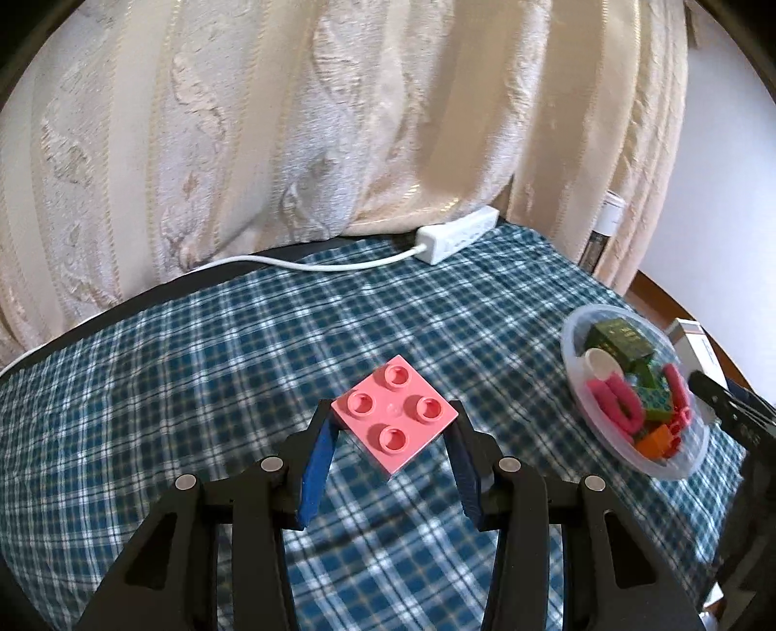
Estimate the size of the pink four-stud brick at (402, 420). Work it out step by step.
True size: about 3.1 cm
Edges: (365, 378), (425, 446)
Size in pixels = sqrt((425 - 365)^2 + (446 - 378)^2) = 91 px
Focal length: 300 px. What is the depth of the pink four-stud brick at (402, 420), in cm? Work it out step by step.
Depth = focal length * true size / size in pixels = 300 * 3.1 / 91 = 10.2 cm
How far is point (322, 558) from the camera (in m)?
0.137
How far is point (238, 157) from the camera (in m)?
0.246
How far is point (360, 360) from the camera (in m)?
0.253
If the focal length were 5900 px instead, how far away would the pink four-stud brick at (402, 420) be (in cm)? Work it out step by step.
Depth = focal length * true size / size in pixels = 5900 * 3.1 / 91 = 201.0 cm
